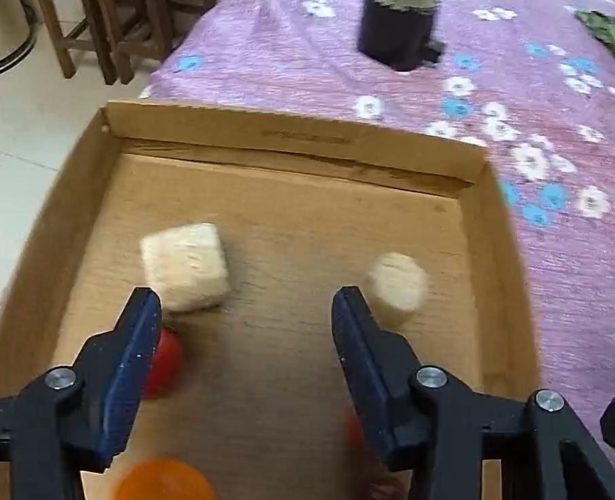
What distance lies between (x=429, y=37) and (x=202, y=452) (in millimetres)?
292

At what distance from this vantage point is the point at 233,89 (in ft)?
0.803

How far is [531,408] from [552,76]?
0.350 meters

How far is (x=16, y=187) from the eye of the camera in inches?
41.31

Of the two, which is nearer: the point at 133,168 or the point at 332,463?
the point at 332,463

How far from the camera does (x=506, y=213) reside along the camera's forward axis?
187 mm

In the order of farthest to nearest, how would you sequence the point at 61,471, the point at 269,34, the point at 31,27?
the point at 31,27, the point at 269,34, the point at 61,471

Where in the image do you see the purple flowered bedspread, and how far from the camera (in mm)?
[571, 124], 259 mm

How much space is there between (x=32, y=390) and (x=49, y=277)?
0.325 feet

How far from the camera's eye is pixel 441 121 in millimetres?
257

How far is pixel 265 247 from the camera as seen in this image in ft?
0.633

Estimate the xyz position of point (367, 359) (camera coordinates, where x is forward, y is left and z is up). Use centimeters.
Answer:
(9.2, -1.4, -2.5)

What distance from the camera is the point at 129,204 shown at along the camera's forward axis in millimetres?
191

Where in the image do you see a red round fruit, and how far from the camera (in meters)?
(165, 365), 0.140 meters

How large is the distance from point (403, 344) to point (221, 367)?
9.1 cm

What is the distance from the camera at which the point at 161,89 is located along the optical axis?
0.787ft

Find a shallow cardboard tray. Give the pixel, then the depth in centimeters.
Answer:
(299,141), 19.8 centimeters

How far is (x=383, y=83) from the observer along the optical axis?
266 millimetres

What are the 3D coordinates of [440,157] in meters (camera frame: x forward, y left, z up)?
(0.202, -0.069, 0.045)

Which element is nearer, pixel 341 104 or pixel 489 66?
pixel 341 104
